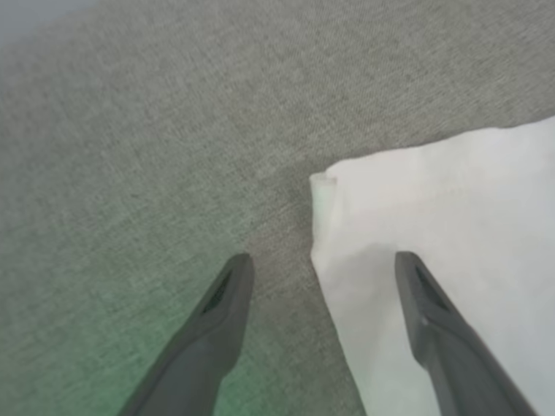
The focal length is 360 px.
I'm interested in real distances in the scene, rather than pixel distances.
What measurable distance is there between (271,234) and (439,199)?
6.6 cm

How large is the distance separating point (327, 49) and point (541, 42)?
0.348 feet

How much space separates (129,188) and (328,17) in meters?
0.11

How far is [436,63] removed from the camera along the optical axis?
0.15 m

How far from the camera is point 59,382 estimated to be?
12.7cm

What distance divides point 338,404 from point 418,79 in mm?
135

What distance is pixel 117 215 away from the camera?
0.14 metres

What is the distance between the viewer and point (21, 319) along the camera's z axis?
0.13 m

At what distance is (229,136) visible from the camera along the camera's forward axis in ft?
0.48

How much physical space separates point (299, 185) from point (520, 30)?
13.4 centimetres

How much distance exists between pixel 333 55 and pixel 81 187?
0.12m

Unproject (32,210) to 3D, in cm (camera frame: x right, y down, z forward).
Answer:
(-9.0, 0.1, 14.2)

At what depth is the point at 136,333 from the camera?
5.11 inches

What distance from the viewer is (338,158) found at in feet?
0.47

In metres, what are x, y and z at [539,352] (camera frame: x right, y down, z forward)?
(0.098, 0.055, 0.121)

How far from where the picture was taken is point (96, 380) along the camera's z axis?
5.00 inches

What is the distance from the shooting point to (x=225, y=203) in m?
0.14

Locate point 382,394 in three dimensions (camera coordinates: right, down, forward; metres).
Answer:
(0.036, 0.065, 0.121)
